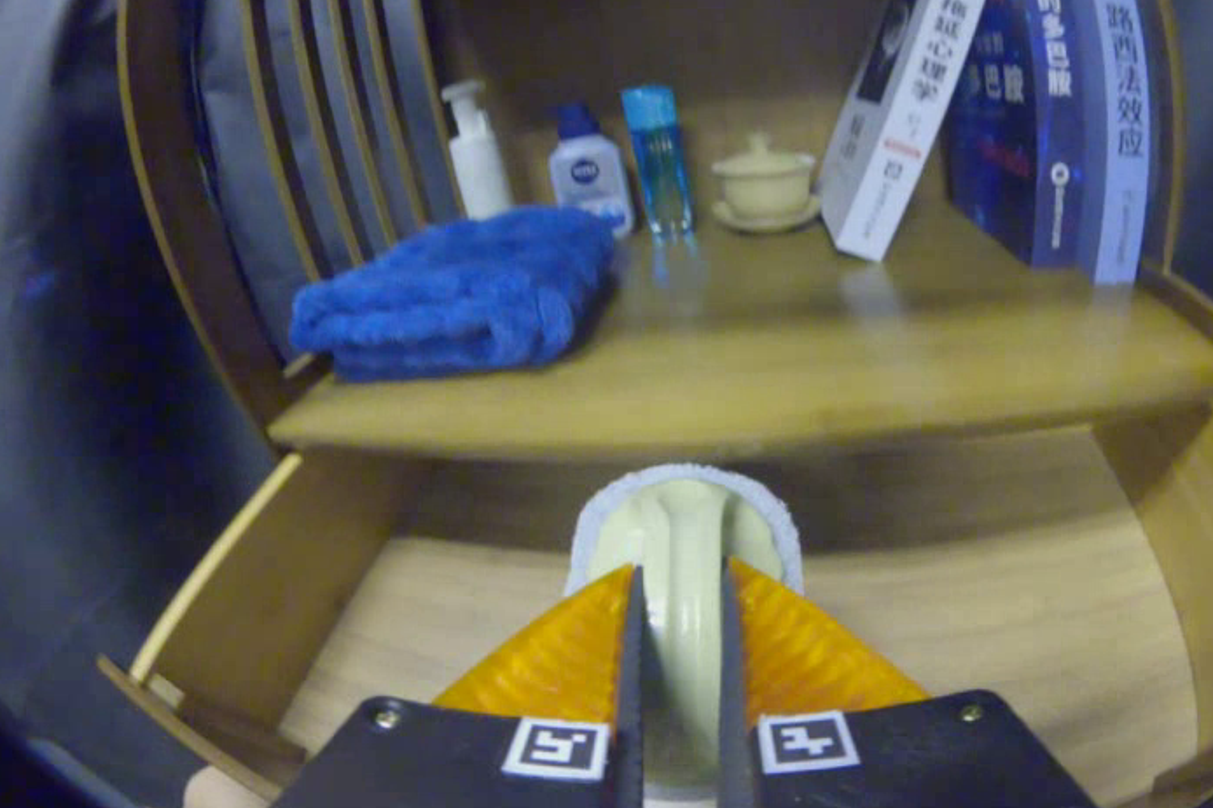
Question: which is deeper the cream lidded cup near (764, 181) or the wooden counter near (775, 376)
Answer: Between the cream lidded cup near (764, 181) and the wooden counter near (775, 376), the one lying at greater depth is the cream lidded cup.

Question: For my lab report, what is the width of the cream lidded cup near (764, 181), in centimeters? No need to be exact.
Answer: From the image, the width of the cream lidded cup near (764, 181) is estimated at 7 cm.

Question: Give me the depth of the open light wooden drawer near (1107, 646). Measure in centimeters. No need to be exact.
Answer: The open light wooden drawer near (1107, 646) sits 19 cm from the camera.

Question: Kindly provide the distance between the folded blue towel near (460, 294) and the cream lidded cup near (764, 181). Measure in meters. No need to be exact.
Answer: As the crow flies, the folded blue towel near (460, 294) to the cream lidded cup near (764, 181) is 0.24 m.

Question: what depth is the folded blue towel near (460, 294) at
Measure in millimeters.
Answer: The estimated depth of the folded blue towel near (460, 294) from the camera is 278 mm.

